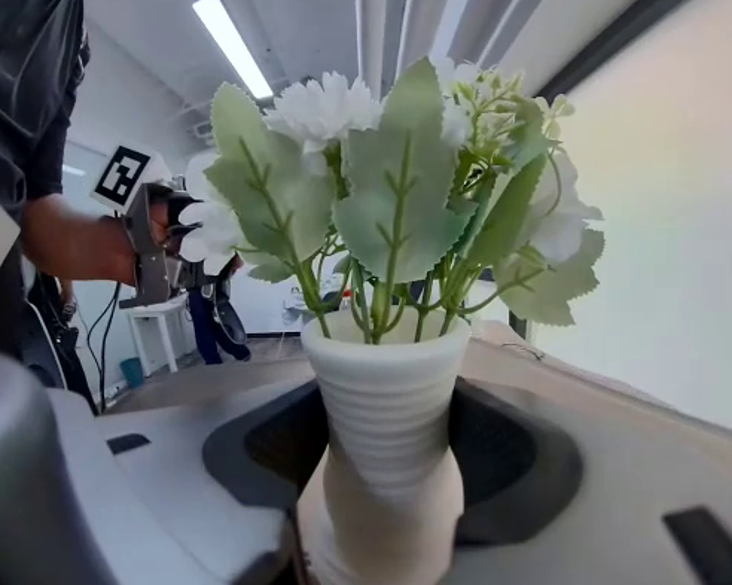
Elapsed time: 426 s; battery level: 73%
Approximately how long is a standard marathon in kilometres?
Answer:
A standard marathon is approximately 42.2 kilometres long.
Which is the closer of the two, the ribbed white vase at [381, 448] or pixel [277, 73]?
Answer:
ribbed white vase at [381, 448]
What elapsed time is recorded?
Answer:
426 s
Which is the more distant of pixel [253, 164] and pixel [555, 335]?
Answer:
pixel [555, 335]
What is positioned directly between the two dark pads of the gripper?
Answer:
A ribbed vase
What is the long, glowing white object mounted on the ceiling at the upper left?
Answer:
A ceiling light
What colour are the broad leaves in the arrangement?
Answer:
Green
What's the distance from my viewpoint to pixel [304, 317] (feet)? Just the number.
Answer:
10.1
